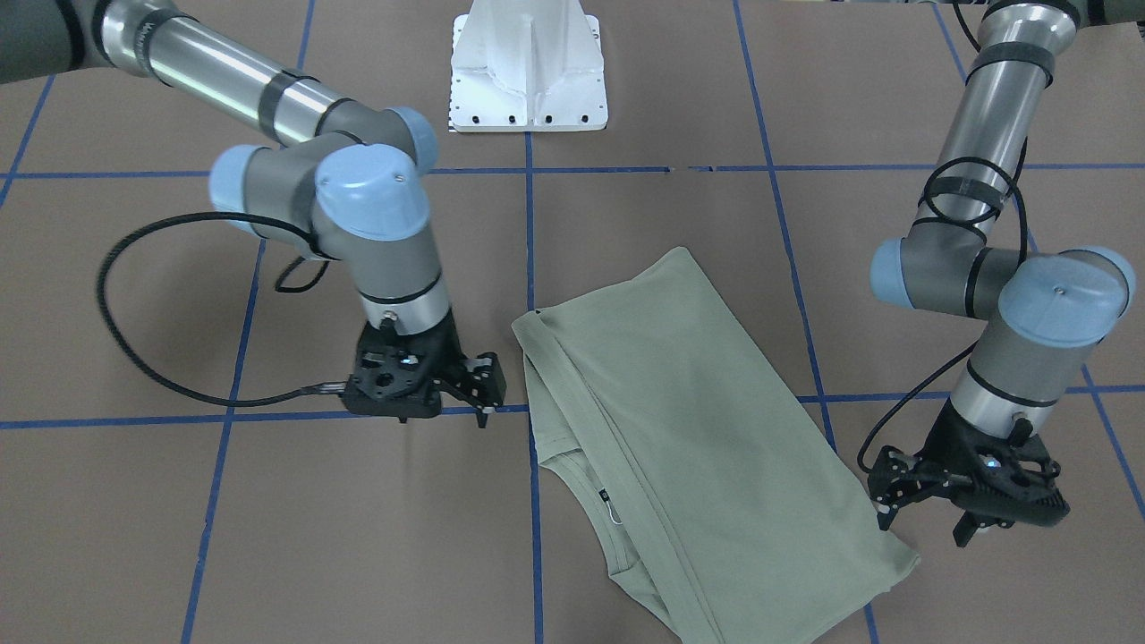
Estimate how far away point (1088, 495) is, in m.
0.817
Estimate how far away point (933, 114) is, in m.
1.090
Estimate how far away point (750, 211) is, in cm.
98.9
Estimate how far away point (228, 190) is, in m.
0.511
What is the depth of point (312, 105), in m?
0.608
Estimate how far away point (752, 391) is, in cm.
84.3
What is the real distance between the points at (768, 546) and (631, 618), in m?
0.190
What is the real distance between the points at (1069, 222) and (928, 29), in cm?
45.5
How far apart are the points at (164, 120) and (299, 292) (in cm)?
41.9
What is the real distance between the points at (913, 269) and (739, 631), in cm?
45.3
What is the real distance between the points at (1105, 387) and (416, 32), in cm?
124.2
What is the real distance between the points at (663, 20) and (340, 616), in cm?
110.2
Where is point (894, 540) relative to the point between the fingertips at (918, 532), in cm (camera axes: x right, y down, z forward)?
2.1, 4.0, 9.1
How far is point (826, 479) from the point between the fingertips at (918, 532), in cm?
12.7
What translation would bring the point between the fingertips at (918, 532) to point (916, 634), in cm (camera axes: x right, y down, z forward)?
3.2, 14.2, 6.1
